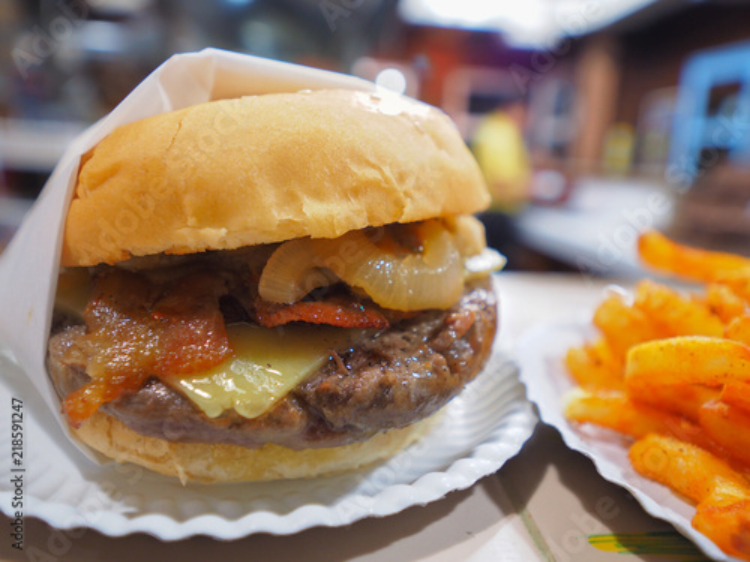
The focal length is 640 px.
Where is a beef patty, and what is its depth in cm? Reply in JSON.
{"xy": [326, 396], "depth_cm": 14.9}
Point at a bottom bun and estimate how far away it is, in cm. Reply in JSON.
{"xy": [242, 457], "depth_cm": 16.0}
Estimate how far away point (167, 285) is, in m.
0.167
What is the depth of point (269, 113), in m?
0.154
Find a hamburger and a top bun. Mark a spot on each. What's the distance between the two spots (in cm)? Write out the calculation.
Hamburger: at (272, 283), depth ≈ 15.6 cm
Top bun: at (269, 174), depth ≈ 14.8 cm
Difference across the image ≈ 2.5 cm
Depth difference = 15.6 − 14.8 = 0.8 cm
Distance = √(difference across the image² + depth difference²) = √(2.5² + 0.8²) = 2.6 cm
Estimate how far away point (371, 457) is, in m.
0.172
